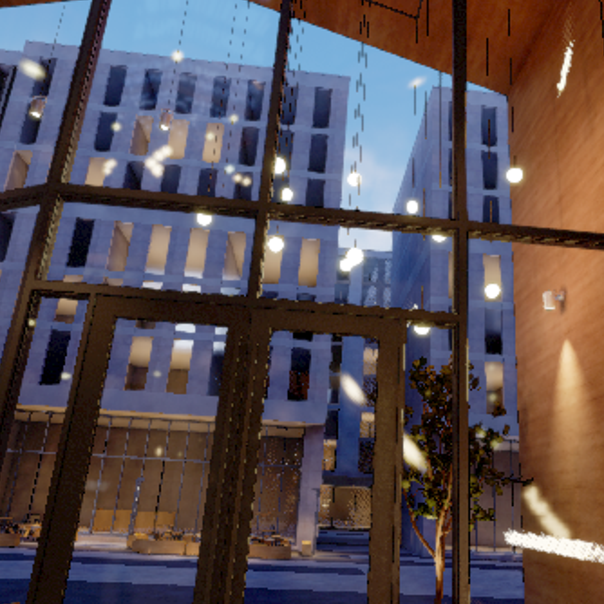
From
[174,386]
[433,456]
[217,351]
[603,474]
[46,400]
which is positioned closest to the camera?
[603,474]

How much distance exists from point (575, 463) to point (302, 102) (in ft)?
103

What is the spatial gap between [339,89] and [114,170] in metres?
13.9

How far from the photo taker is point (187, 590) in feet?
48.3

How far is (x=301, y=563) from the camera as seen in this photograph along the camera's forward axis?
72.7 feet

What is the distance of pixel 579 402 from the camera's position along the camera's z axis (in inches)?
274

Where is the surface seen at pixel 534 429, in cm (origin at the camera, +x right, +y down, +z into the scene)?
(353, 193, 832)

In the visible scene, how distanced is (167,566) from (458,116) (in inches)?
711

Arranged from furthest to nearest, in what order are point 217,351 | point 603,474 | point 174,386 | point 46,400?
point 174,386 > point 217,351 > point 46,400 > point 603,474

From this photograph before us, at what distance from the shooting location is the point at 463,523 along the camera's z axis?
4.80 metres

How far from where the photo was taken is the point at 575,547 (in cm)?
672

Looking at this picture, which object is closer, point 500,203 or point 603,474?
point 603,474

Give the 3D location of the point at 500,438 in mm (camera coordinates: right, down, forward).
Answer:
(3034, 2081, 8430)

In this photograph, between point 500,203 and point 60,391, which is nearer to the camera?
point 60,391

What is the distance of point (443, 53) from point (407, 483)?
793 cm

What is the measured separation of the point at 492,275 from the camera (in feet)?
113

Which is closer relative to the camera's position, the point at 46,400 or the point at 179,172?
the point at 46,400

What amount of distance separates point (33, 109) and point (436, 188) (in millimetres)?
26675

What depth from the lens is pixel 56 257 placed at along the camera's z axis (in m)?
31.7

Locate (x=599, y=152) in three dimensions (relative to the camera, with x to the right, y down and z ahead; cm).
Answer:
(379, -187, 699)

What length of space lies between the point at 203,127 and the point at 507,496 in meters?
28.9

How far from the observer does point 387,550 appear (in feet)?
15.6

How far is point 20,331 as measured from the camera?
17.7 ft
